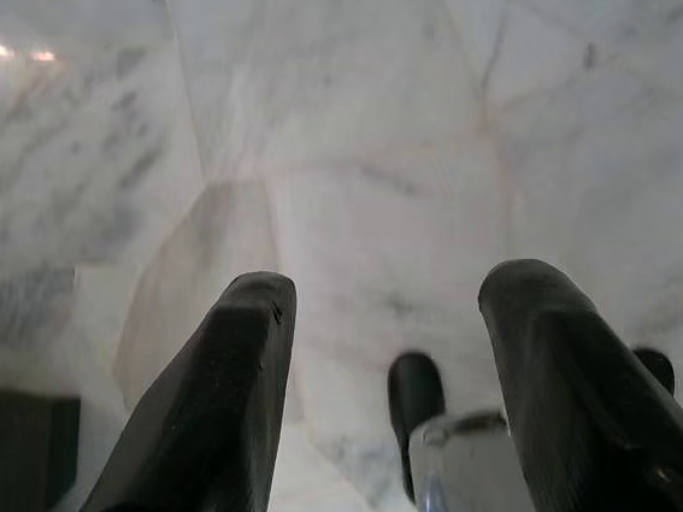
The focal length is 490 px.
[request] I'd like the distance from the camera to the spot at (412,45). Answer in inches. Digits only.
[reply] 26.2
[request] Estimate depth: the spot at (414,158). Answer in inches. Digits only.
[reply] 25.8
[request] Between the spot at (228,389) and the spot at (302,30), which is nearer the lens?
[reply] spot at (228,389)
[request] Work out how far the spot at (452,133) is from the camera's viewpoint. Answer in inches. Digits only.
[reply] 25.8
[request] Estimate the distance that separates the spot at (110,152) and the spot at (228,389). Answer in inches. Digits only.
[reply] 28.7
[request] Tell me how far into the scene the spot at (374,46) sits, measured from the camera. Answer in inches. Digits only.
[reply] 26.5
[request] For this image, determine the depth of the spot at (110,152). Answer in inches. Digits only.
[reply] 27.6
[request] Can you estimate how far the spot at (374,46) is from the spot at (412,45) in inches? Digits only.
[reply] 2.1
